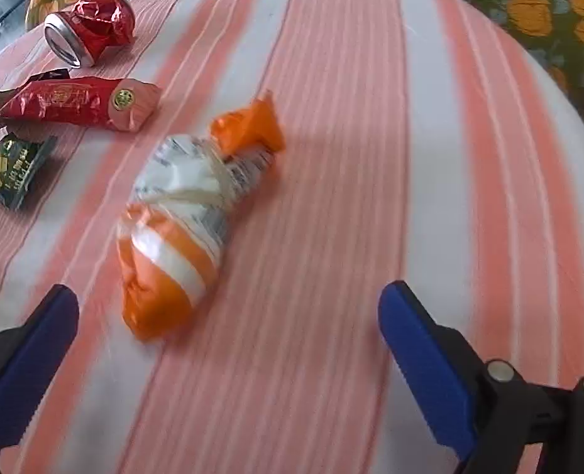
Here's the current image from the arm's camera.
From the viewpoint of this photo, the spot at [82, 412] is 12.8 cm away.
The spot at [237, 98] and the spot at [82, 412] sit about 17.7 cm from each other.
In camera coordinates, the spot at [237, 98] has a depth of 20.5 cm.
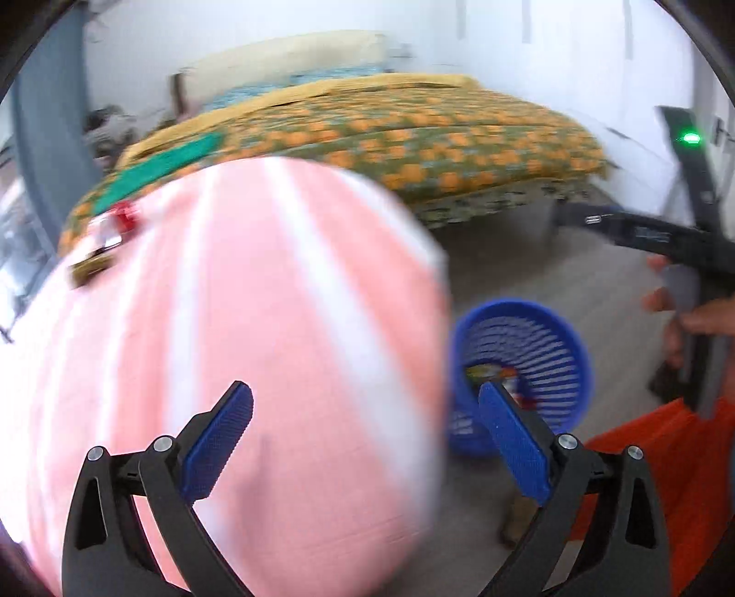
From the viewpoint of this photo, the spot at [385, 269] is 19.8 cm away.
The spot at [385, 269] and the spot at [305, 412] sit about 11.2 cm from each other.
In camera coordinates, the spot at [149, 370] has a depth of 14.9 cm.
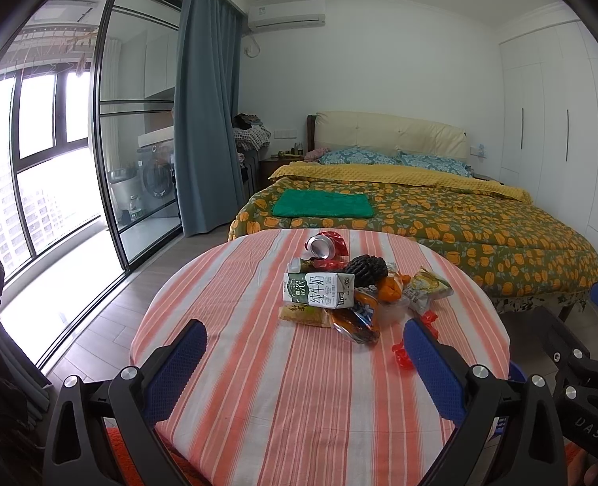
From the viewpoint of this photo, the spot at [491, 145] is 200.2 cm away.
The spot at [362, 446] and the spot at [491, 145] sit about 315.8 cm from each other.
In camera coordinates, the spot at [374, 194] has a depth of 99.5 cm.
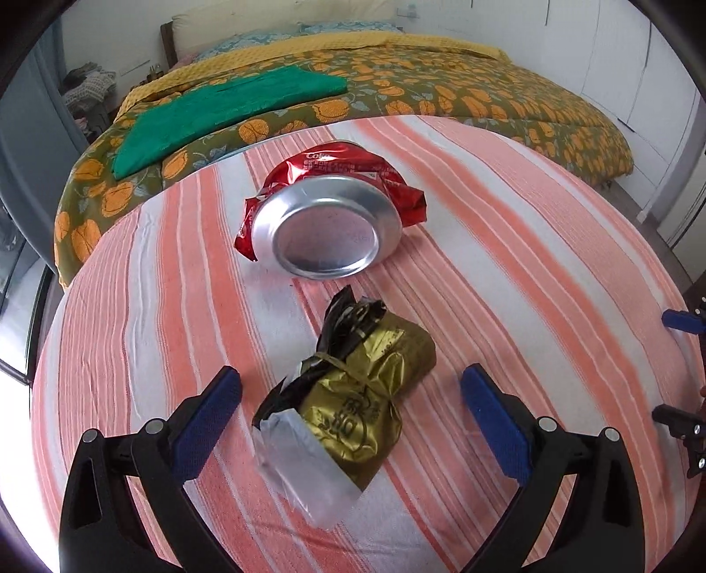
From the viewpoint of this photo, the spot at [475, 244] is 15.2 cm away.
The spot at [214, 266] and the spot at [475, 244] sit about 15.6 cm from each other.
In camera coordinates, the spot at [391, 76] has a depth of 33.9 cm.
